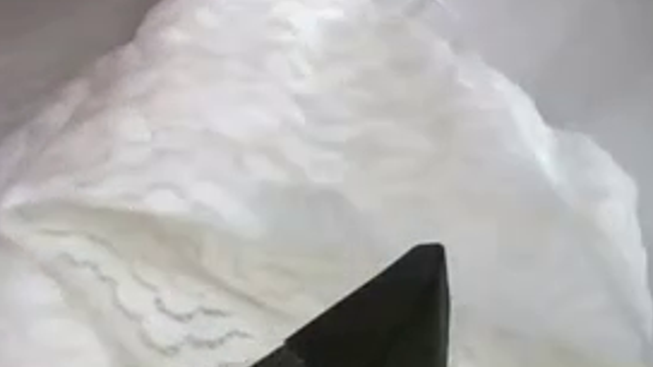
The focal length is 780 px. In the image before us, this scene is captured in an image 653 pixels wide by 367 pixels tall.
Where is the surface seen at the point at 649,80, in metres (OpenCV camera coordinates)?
(0.232, -0.075, 0.527)

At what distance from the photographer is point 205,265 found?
278mm

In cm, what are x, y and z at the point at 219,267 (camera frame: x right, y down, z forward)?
(-3.4, 2.8, 28.0)

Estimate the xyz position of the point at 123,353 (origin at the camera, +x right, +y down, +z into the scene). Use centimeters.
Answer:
(-5.9, 5.1, 25.6)

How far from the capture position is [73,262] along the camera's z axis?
0.263 metres

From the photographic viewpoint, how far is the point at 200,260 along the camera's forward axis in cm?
27.8

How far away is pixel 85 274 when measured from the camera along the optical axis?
26.2 cm

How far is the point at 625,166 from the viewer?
17.88 inches

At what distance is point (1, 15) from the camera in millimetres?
317

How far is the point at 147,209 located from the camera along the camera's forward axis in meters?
0.279

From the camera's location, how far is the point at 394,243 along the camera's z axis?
0.316 meters

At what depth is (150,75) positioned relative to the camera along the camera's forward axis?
315 millimetres
